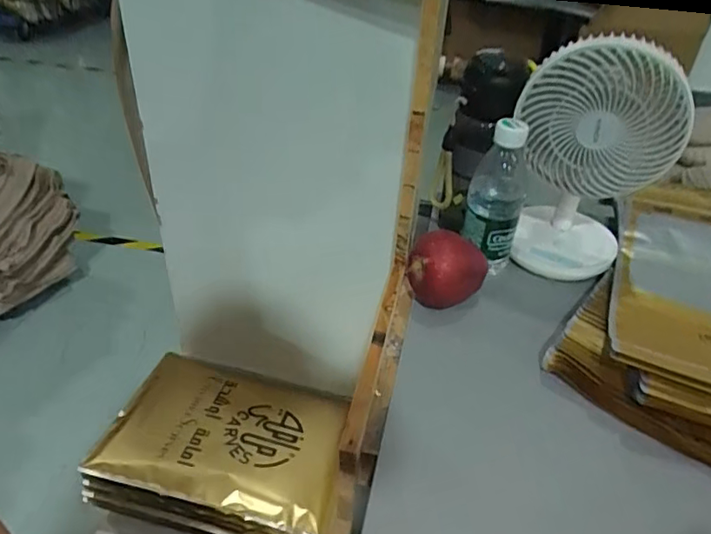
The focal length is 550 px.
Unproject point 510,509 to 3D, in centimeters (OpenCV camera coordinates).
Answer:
(12.2, 19.0, 43.4)

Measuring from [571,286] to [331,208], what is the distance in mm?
389

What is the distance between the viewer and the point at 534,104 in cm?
54.9

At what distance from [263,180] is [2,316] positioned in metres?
1.120

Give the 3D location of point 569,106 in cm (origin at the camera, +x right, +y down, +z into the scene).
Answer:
(21.0, -15.8, 54.4)

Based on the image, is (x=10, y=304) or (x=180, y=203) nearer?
(x=180, y=203)

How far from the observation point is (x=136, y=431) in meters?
0.772

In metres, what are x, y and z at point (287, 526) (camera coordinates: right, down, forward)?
(-0.085, 0.324, 0.691)

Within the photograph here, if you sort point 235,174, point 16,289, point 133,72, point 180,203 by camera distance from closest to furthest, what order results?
point 133,72 < point 235,174 < point 180,203 < point 16,289

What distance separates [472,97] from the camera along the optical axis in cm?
60.9

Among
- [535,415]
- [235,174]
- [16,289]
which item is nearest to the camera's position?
[535,415]

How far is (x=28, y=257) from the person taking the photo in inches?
52.63

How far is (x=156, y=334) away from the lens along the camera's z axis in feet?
4.708

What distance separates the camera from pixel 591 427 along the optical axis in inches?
19.18

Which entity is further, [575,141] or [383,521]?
[575,141]

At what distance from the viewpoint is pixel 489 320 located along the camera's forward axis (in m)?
0.574

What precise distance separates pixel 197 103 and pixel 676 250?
0.560 m

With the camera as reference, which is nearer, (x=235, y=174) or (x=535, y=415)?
(x=535, y=415)

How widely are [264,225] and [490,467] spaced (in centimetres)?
51.9

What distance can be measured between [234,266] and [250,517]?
41.6 cm

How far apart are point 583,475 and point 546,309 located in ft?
0.614

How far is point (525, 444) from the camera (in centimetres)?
47.5

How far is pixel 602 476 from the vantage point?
1.485ft
